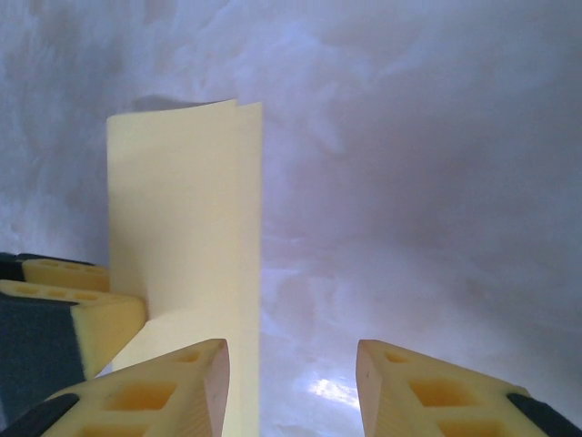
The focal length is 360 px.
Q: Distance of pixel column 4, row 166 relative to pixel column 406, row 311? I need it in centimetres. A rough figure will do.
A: 41 cm
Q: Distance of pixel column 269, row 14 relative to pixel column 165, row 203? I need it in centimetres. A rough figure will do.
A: 11 cm
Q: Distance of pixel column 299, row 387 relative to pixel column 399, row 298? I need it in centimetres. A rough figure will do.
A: 6 cm
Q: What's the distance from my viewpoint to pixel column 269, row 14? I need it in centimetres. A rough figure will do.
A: 15 cm
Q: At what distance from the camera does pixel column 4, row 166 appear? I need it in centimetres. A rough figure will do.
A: 35 cm
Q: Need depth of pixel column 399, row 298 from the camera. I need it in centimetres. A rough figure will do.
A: 12 cm
